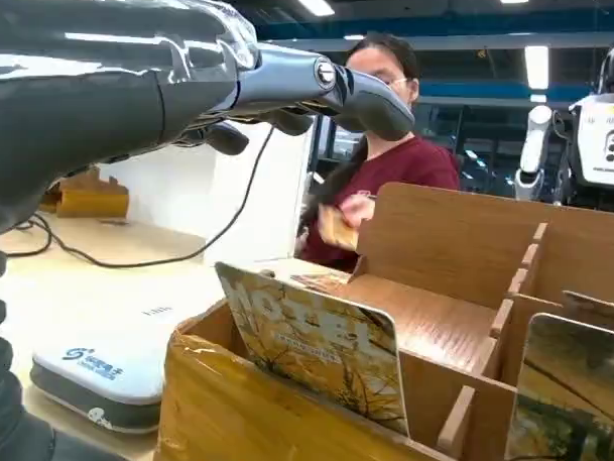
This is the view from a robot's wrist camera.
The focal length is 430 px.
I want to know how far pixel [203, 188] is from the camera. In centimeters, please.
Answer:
The depth is 80cm.
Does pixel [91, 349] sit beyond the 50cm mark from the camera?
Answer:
no
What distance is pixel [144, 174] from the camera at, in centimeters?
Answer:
I'd say 88cm.
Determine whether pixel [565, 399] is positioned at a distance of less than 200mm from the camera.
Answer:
yes
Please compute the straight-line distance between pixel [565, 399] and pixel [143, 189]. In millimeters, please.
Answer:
Looks like 887mm.
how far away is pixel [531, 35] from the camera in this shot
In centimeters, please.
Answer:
I'd say 338cm.
